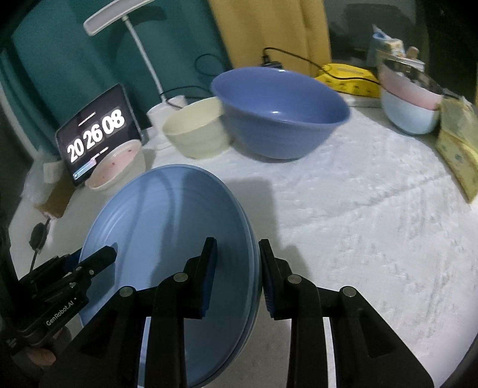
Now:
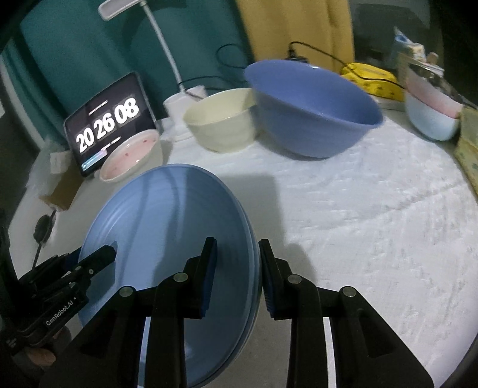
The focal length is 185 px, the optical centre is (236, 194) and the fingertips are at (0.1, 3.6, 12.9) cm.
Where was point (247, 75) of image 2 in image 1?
[214, 86]
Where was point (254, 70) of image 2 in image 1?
[221, 81]
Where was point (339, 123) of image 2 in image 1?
[305, 126]
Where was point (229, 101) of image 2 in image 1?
[205, 110]
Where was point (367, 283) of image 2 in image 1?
[333, 280]
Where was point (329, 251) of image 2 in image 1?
[293, 248]
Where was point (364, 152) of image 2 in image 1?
[335, 151]
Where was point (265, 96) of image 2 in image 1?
[229, 106]
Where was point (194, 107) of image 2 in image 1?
[172, 117]
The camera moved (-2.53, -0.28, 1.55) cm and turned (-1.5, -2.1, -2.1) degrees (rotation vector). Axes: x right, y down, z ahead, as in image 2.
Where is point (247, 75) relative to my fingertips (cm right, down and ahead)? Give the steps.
Same point in image 1: (214, 86)
Lens distortion: too large to triangulate
Depth ≈ 16.0 cm
Right of the camera ≈ 1.2 cm
Down from the camera ≈ -12.2 cm
Offset = (right, down, depth) - fingertips = (1.2, -12.2, 16.0) - (0.1, 3.6, 12.9) = (1.1, -15.8, 3.1) cm
Between the fingers? no
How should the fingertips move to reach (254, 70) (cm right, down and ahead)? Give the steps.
Same point in image 1: (221, 81)
Lens distortion: too large to triangulate
Depth ≈ 18.1 cm
Right of the camera ≈ 2.1 cm
Down from the camera ≈ -14.6 cm
Offset = (right, down, depth) - fingertips = (2.1, -14.6, 18.1) - (0.1, 3.6, 12.9) = (2.0, -18.2, 5.2) cm
Between the fingers? no
